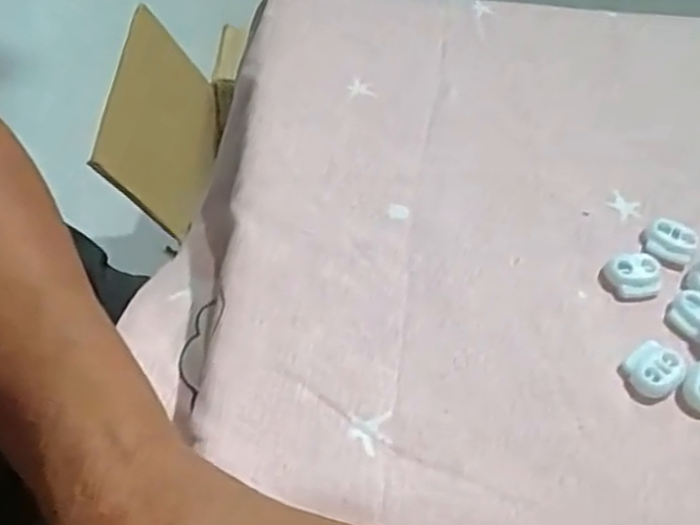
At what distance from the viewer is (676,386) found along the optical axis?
0.263m

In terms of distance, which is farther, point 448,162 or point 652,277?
point 448,162

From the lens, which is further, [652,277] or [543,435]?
[652,277]

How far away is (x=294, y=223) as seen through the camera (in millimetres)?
301

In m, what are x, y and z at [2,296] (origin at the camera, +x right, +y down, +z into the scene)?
(-0.097, 0.010, 0.213)

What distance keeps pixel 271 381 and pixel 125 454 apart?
9.0 centimetres

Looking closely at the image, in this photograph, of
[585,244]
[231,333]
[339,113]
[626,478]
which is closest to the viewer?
[626,478]

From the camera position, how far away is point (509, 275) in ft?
0.956

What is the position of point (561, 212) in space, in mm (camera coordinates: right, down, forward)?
(89, -21, 312)

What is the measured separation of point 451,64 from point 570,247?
11.8 cm

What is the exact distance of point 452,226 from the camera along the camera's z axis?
30.6cm

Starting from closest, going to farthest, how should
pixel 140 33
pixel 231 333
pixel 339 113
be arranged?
pixel 231 333 < pixel 339 113 < pixel 140 33

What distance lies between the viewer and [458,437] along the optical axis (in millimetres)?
248

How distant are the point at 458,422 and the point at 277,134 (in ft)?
0.490

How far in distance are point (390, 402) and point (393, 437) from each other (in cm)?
1.2

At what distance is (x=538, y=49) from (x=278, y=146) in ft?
0.474

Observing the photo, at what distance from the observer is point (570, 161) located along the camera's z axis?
32.9 cm

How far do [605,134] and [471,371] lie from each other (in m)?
0.140

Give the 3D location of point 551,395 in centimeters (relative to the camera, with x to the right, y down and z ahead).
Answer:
(7.1, 4.7, 26.1)

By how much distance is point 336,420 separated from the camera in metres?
0.252

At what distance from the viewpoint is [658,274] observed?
0.291m

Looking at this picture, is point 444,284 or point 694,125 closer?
point 444,284

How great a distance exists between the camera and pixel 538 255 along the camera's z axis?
0.298 meters
